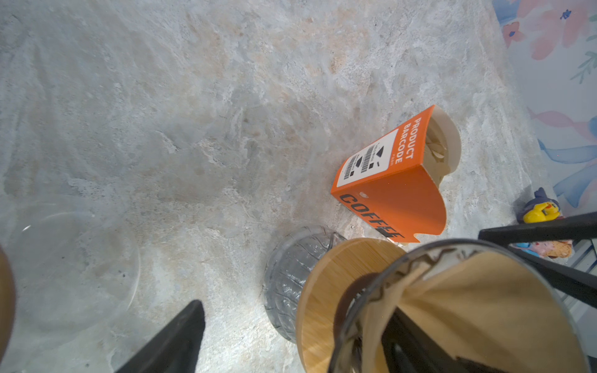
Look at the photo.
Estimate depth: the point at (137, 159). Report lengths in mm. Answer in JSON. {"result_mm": 198}
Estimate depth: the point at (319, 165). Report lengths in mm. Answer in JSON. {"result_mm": 254}
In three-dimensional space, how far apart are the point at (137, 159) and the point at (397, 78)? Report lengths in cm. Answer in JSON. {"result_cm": 34.1}
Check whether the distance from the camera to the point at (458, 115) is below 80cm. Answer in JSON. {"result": true}
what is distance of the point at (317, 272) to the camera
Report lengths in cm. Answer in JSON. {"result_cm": 12.8}
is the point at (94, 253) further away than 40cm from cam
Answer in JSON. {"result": false}
